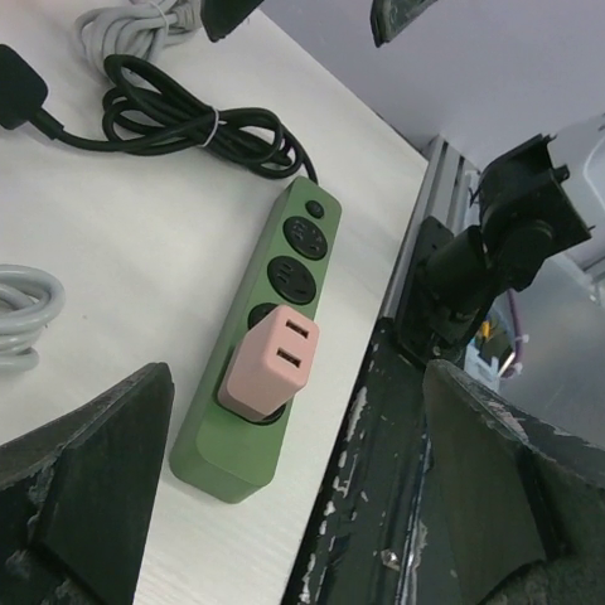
What is the camera-frame offset (left/right, up/down, forward/back) of the pink plug at (x=267, y=372) relative to the green power strip at (x=227, y=448)?
2.1 centimetres right, then 3.9 centimetres up, then 2.1 centimetres back
Toward the green power strip, does the black round socket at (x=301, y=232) need to move up or down in the image?
down
The green power strip stays put while the black round socket is moved to it. Is that move closer to the camera or farther from the camera?
closer
